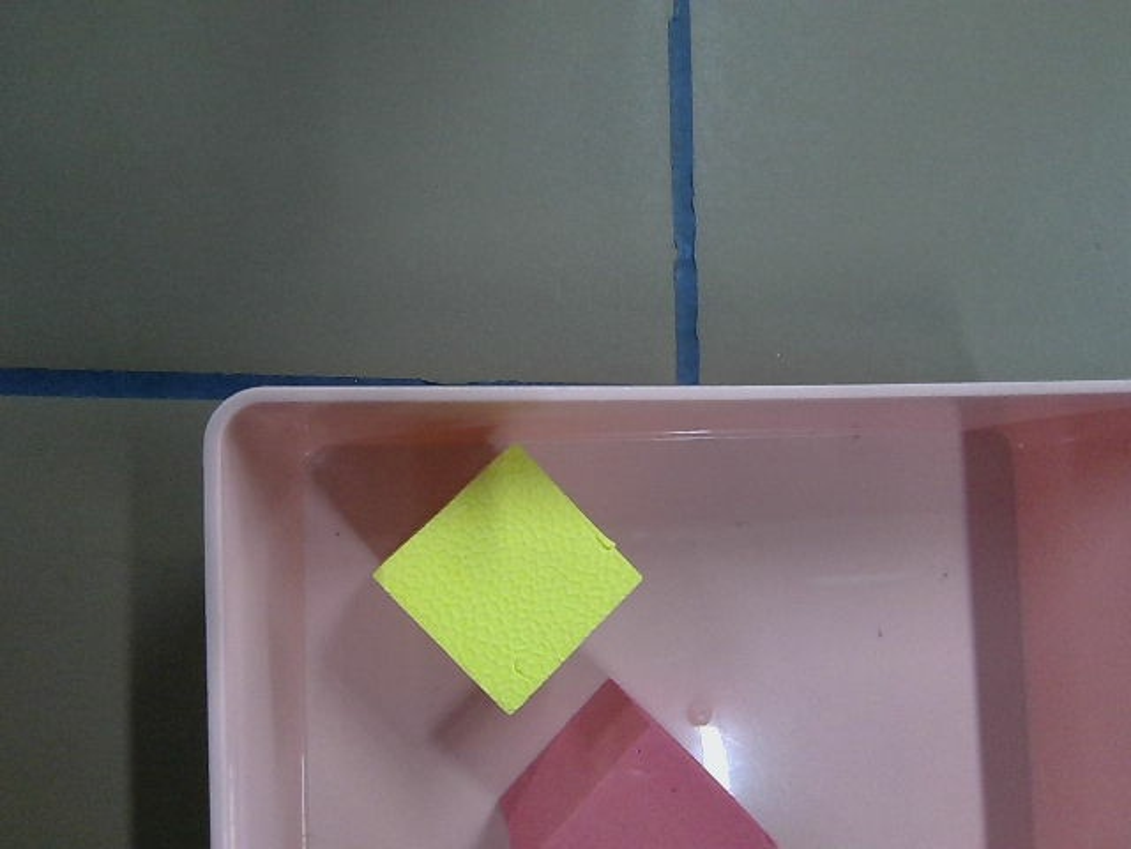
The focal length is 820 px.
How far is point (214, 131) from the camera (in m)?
0.313
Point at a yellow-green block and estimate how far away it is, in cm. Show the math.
Pixel: (508, 575)
Opposite edges: (441, 644), (579, 509)
Apparent size = √((579 − 441)² + (644 − 509)²) = 193 px
True size ≈ 6.0 cm
Distance from the camera = focal length × true size / apparent size = 820 × 6.0 / 193 = 25.5 cm
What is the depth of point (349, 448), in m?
0.312
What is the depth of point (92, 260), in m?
0.302
